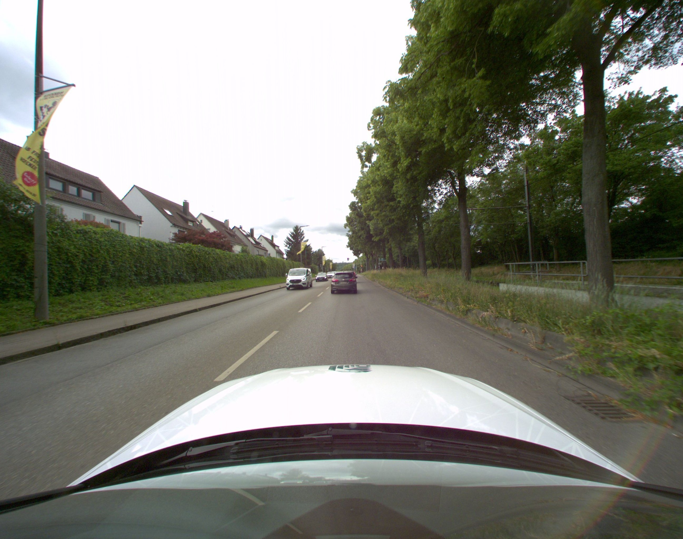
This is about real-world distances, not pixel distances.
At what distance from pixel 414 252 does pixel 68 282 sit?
65638mm

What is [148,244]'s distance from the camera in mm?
15081

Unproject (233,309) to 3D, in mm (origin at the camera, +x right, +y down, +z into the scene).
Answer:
(-5133, 1876, 11617)

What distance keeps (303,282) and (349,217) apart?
661 inches

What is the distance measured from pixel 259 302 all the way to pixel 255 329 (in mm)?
7437

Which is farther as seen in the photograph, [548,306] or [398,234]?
[398,234]

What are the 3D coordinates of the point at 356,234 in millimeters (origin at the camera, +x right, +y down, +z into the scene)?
(1416, -4716, 36424)

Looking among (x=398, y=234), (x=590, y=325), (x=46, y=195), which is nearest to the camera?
(x=590, y=325)

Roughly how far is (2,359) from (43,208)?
7.71m

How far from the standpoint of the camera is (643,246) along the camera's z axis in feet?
60.5

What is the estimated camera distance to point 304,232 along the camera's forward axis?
76.1 m

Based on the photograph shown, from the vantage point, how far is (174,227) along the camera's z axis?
33.8m

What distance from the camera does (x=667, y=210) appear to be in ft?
55.7

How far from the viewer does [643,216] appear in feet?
59.5

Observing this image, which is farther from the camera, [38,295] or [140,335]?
[38,295]

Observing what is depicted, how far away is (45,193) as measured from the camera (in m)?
8.23

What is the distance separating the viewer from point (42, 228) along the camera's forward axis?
966 centimetres

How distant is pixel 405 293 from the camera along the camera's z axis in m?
14.3

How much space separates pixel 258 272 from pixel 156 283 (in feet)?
54.6

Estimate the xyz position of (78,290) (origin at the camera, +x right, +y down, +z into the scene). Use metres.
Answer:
(-11.48, 0.98, 10.98)

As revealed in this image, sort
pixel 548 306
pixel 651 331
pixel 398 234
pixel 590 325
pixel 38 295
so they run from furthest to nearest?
1. pixel 398 234
2. pixel 38 295
3. pixel 548 306
4. pixel 590 325
5. pixel 651 331

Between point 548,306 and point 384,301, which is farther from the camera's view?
point 384,301

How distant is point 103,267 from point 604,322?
1737 centimetres
